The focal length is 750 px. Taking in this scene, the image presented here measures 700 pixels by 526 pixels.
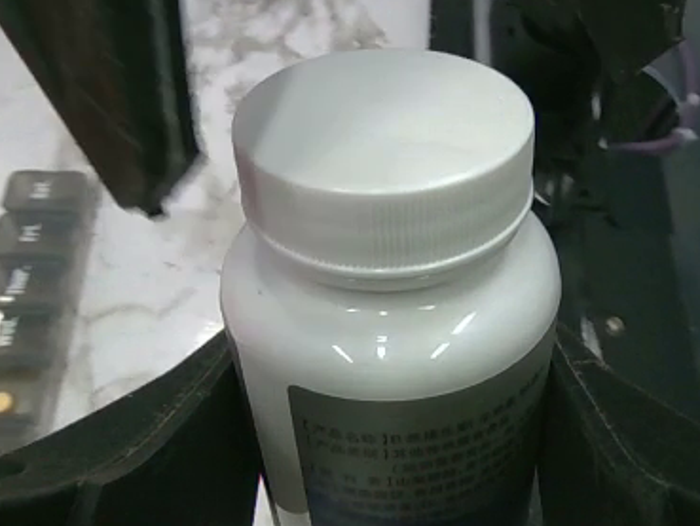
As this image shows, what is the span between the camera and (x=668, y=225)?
1.494 ft

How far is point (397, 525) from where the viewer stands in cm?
11.0

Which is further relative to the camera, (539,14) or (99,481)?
(539,14)

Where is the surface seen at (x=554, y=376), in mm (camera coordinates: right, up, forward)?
(32, -18, 112)

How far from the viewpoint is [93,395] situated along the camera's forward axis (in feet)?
1.252

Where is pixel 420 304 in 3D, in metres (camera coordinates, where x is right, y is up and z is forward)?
(0.009, -0.005, 0.090)

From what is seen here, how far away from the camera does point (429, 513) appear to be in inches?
4.26

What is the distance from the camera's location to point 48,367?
37.7cm

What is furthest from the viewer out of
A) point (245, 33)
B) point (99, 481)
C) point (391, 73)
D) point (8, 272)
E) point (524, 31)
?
point (245, 33)

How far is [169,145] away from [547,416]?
0.246ft

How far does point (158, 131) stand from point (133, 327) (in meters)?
0.347

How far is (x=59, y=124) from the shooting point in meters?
0.474

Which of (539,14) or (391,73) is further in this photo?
(539,14)

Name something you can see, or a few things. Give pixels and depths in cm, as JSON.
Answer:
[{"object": "strip", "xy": [2, 329], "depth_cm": 37.3}, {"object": "white pill bottle", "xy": [387, 350], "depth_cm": 9.0}]

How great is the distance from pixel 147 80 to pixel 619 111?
0.499 metres

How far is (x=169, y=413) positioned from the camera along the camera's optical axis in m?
0.100

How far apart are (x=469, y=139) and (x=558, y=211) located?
38.2 centimetres

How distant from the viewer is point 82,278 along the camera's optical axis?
416mm
